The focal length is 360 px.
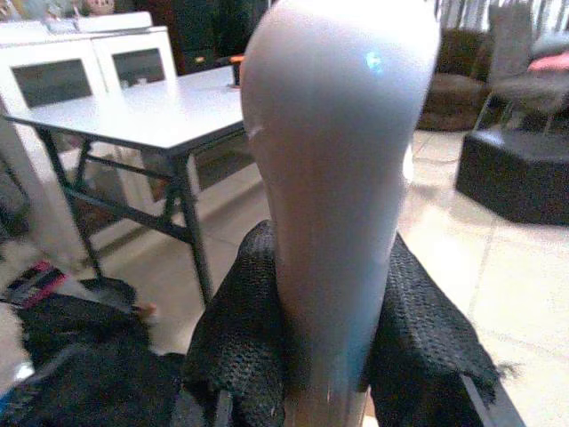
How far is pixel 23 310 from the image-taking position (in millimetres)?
880

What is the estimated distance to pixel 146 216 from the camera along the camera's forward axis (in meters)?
0.872

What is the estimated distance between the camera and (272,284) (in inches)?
2.65

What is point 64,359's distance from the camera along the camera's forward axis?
0.801m

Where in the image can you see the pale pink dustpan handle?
(337, 177)

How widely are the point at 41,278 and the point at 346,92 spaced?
103.2 centimetres

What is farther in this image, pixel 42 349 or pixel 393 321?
pixel 42 349

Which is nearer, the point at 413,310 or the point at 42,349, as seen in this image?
the point at 413,310

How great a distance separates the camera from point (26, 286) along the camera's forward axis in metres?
0.870

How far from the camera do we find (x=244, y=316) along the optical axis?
62mm

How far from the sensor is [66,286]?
892 mm

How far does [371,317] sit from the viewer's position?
0.062 m

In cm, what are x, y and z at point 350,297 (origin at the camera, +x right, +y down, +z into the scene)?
(1.0, 1.3, 5.7)

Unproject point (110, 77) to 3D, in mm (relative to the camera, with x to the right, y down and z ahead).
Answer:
(-678, -519, 1379)

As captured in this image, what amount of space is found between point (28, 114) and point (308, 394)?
1150 millimetres

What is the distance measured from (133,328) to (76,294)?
6.58 inches
